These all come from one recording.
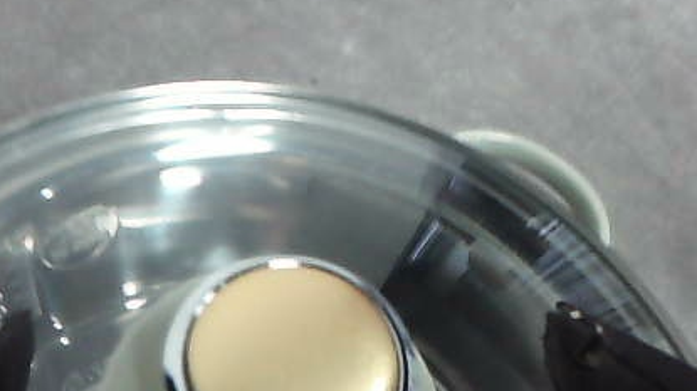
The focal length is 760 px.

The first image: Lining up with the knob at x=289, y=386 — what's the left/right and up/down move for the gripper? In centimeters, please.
left by 0.0, down by 1.4
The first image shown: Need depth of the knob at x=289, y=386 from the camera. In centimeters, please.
14.2
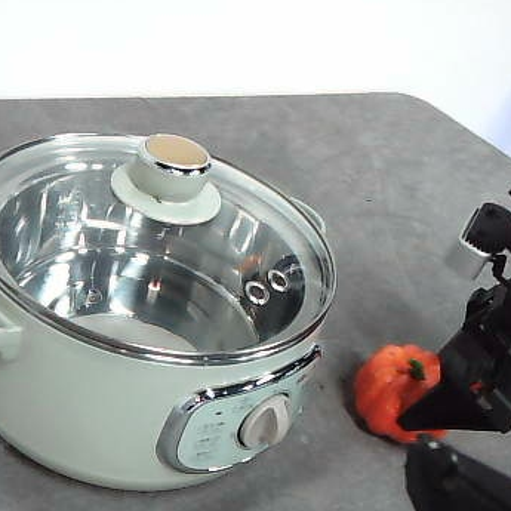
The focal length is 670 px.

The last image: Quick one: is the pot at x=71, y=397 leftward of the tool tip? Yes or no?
yes
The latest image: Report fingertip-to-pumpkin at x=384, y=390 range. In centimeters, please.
40.9
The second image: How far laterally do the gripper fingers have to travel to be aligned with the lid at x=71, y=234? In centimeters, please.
left by 8.3
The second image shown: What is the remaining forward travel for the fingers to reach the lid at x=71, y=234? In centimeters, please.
37.7
